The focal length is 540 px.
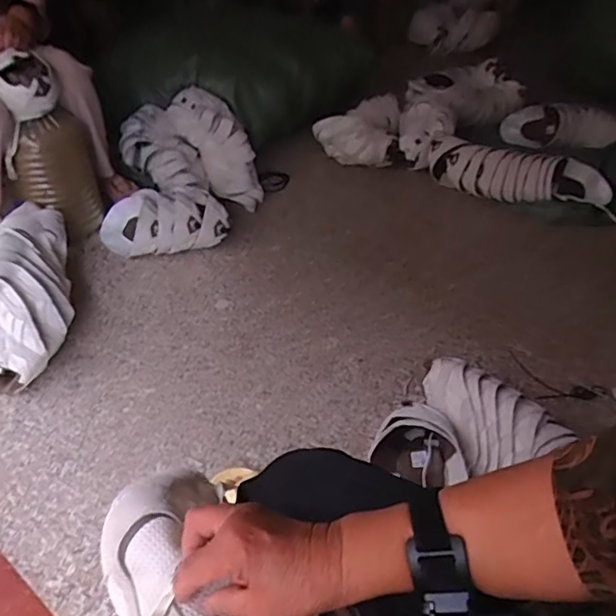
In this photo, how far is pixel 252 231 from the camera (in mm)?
1475

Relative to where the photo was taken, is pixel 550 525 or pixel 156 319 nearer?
pixel 550 525

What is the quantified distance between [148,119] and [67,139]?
34.2 centimetres

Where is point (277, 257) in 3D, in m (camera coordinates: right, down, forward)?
(-0.078, -0.129, 1.398)

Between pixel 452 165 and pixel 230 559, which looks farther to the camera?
pixel 452 165

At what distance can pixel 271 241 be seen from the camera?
1.445m

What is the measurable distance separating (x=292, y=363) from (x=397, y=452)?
0.312 metres

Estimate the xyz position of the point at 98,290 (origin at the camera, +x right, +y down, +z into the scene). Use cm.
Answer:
(-49.9, -4.2, 129.4)

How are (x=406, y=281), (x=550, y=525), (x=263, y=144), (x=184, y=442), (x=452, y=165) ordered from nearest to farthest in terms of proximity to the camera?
(x=550, y=525) < (x=184, y=442) < (x=406, y=281) < (x=452, y=165) < (x=263, y=144)

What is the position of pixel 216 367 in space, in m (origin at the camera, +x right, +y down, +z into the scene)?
(-0.190, 0.123, 1.126)

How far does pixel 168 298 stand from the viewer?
4.199 ft

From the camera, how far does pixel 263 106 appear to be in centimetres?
177.2

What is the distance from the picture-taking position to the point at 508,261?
1320 mm

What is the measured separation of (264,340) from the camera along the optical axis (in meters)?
1.179

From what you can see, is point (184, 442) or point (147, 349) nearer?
point (184, 442)

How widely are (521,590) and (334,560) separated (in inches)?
4.48

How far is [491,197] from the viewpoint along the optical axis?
4.850 feet

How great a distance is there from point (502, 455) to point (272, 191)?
1085 millimetres

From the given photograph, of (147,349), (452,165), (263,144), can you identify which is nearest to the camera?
(147,349)

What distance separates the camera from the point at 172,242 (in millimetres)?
1363

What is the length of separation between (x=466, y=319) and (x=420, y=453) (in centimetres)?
40.4

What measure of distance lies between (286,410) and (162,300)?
434 millimetres

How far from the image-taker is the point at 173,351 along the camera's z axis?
1.161 m
